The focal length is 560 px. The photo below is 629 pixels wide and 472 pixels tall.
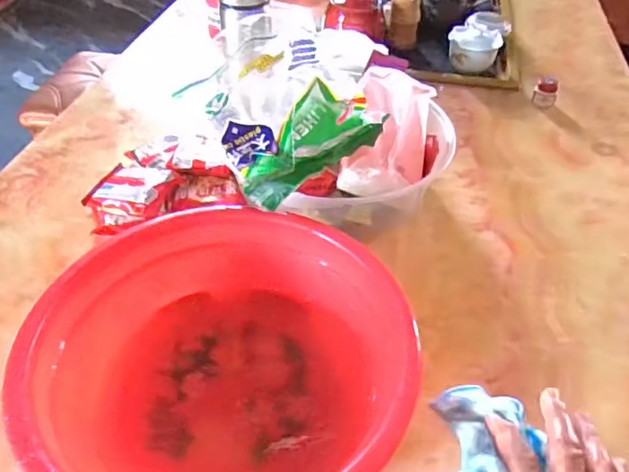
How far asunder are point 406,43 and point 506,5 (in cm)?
35.4

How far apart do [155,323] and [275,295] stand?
4.78 inches

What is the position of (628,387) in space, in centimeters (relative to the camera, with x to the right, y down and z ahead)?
(30.0, 14.5, 53.7)

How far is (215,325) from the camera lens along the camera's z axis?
567 mm

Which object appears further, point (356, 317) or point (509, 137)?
point (509, 137)

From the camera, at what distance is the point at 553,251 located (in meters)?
0.667

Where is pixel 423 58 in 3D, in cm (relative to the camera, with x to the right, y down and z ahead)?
(20.2, -32.9, 104.3)

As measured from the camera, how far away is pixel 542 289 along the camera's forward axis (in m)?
0.623

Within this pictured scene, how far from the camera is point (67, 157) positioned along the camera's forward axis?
0.784 m

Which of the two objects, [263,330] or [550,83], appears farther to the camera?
[550,83]

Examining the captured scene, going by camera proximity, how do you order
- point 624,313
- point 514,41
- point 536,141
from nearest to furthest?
point 624,313 → point 536,141 → point 514,41

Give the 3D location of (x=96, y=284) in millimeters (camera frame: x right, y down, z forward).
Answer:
(-198, 44, 511)

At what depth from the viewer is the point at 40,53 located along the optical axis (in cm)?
214.1

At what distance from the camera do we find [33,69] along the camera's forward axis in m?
2.065

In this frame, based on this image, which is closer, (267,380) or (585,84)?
(267,380)

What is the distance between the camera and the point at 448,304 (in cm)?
60.3

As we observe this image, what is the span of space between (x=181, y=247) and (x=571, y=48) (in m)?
0.913

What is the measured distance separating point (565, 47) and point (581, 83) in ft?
0.504

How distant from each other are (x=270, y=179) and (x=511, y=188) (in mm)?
365

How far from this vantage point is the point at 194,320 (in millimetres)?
565

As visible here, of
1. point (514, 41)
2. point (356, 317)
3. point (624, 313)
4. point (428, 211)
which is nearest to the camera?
point (356, 317)

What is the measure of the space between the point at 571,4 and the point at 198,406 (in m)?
1.252

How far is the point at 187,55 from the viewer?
3.136 feet
